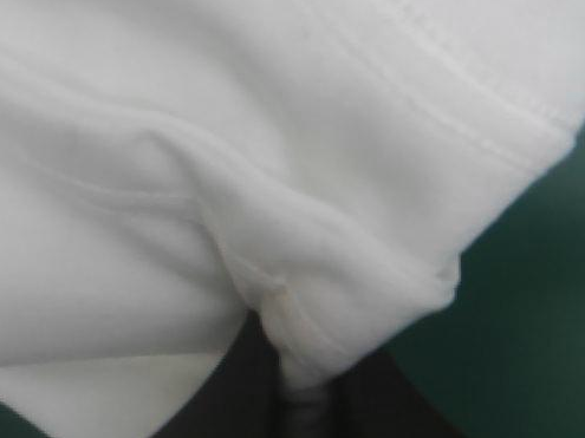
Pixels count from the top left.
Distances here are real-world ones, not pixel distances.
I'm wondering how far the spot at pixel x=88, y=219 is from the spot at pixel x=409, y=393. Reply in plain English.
distance from the spot at pixel x=409, y=393 to the spot at pixel x=88, y=219 is roughly 6cm
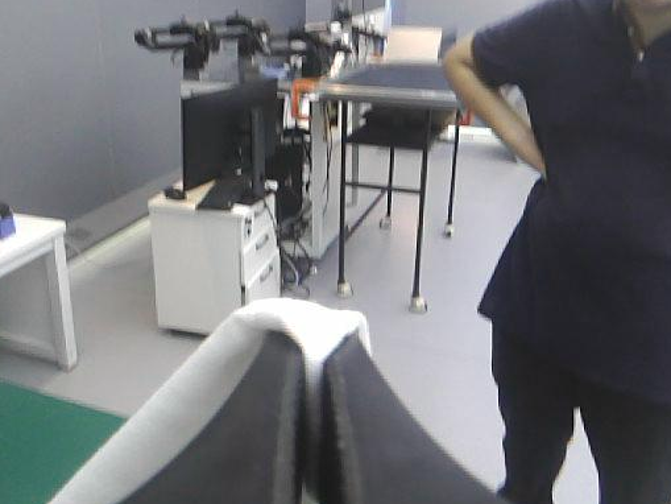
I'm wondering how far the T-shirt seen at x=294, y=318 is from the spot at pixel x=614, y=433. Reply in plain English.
distance from the spot at pixel x=614, y=433 to the T-shirt seen at x=294, y=318 is roughly 132cm
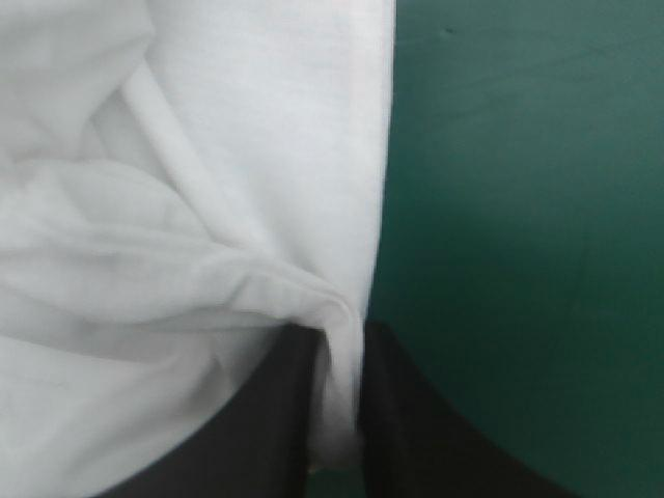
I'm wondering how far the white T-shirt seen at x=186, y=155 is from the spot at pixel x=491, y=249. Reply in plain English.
distance from the spot at pixel x=491, y=249 to the white T-shirt seen at x=186, y=155 is roughly 7cm
